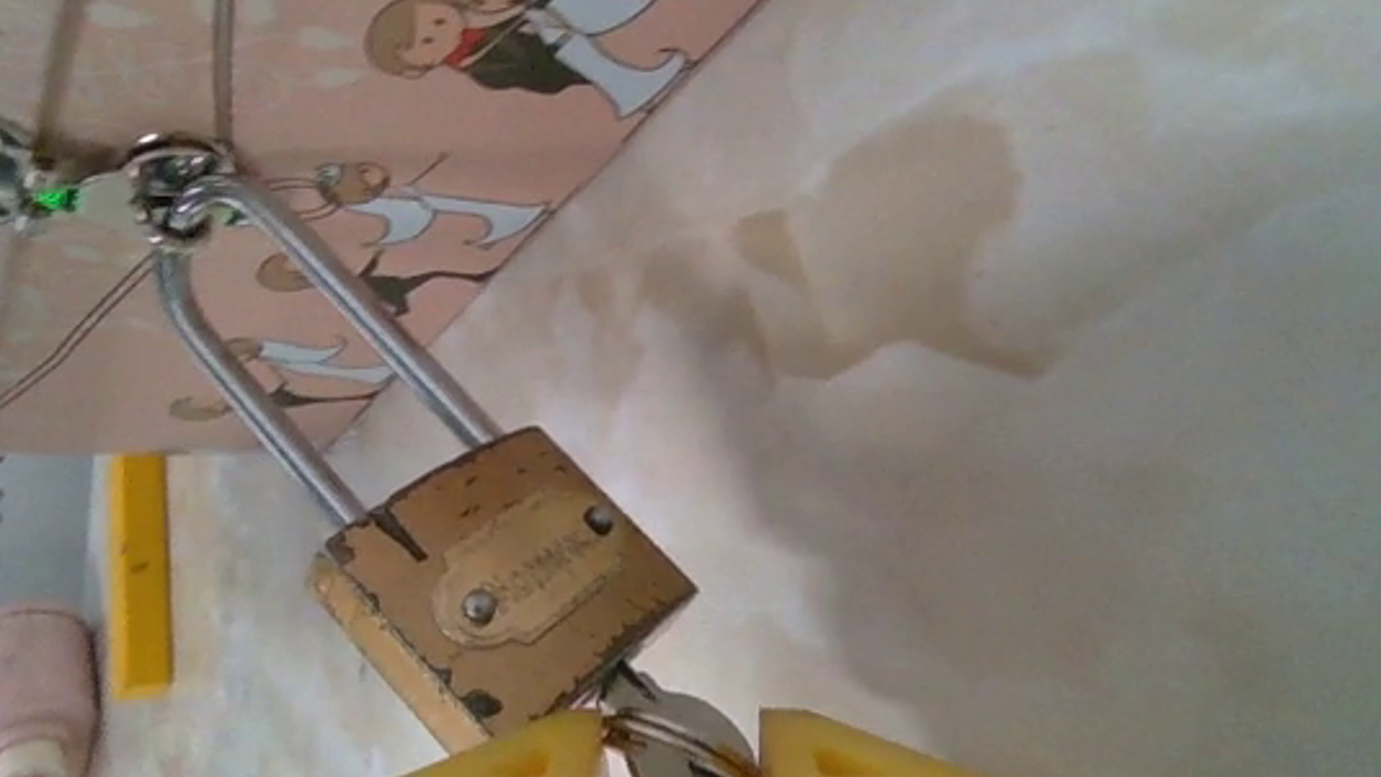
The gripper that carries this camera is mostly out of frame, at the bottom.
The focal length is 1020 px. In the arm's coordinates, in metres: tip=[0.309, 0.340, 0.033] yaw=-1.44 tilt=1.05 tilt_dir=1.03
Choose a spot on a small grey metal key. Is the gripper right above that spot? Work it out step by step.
Small grey metal key: at (685, 752)
Spot straight below the gripper: (686, 763)
Offset right in the image ≈ 0.001 m
Offset up in the image ≈ 0.001 m
Image right, in the arm's axes = (cos(yaw), sin(yaw)) = (cos(-1.44), sin(-1.44)) = (0.130, -0.991)
Image up, in the arm's axes = (-sin(yaw), cos(yaw)) = (0.991, 0.130)
Move = offset right × image right + offset up × image up = 0.001 × (0.130, -0.991) + 0.001 × (0.991, 0.130) = (0.001, -0.001) m
New position = tip + move = (0.309, 0.340) + (0.001, -0.001) = (0.310, 0.339) m
Length of the move = √(0.001² + (-0.001)²) = 0.001 m
Lined up (within 0.02 m)? 0.001 < 0.02, so yes
